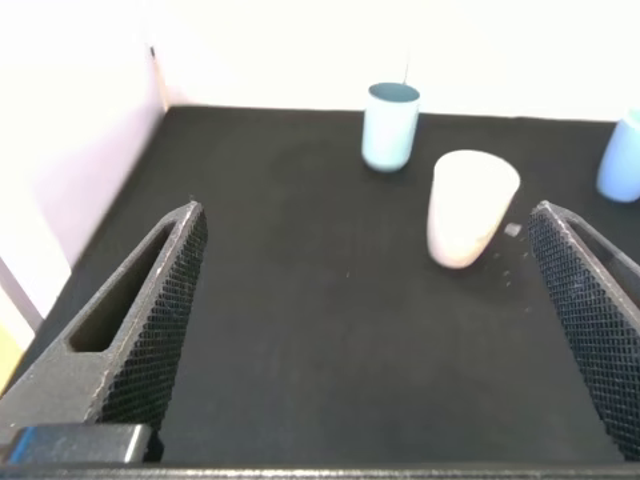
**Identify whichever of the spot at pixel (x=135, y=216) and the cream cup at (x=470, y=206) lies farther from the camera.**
The spot at pixel (x=135, y=216).

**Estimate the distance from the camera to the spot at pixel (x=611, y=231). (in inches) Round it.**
About 20 in.

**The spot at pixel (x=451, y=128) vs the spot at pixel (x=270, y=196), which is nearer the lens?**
The spot at pixel (x=270, y=196).

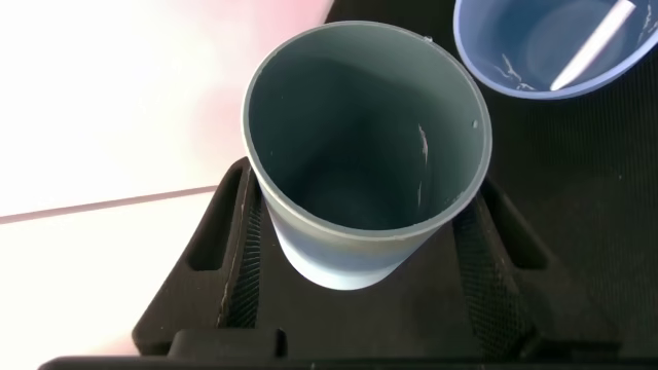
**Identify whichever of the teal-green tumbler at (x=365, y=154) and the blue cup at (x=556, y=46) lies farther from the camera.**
The blue cup.

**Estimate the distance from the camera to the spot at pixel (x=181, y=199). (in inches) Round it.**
About 15 in.

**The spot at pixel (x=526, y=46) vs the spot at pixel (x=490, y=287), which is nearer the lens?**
The spot at pixel (x=490, y=287).

